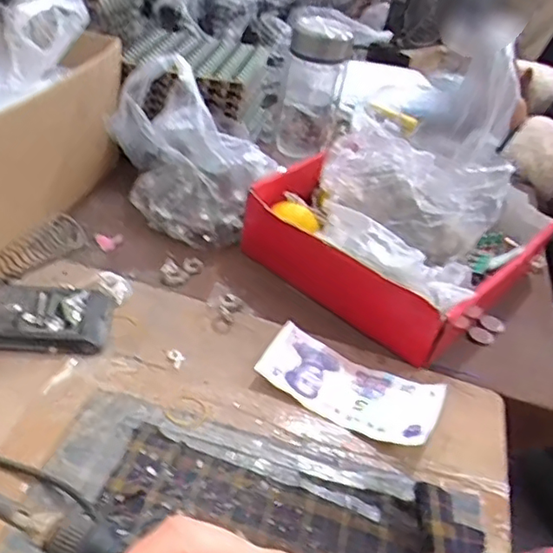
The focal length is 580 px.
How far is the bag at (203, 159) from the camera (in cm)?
57.5
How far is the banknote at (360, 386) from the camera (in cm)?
44.3
